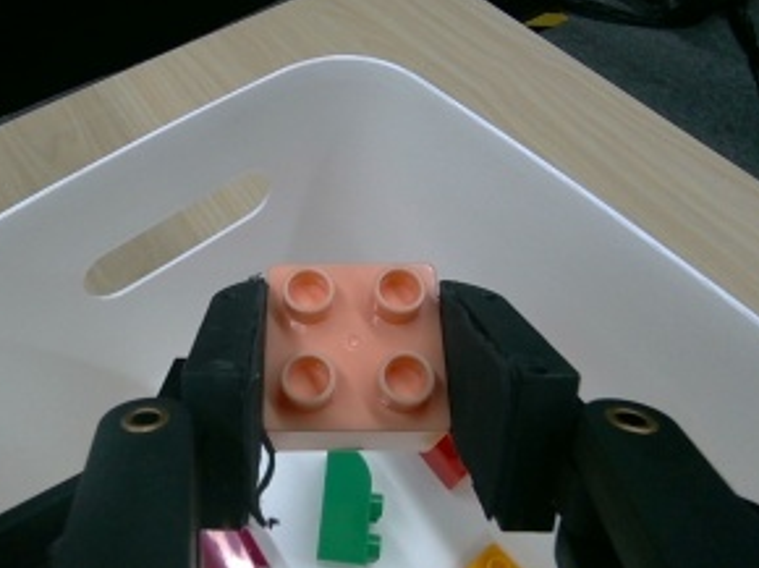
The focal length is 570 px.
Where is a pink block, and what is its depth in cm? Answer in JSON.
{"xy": [352, 354], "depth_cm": 10.1}
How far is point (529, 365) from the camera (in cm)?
7.2
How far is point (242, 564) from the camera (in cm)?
22.9
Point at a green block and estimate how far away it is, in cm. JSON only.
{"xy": [349, 509], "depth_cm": 24.3}
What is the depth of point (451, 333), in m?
0.095
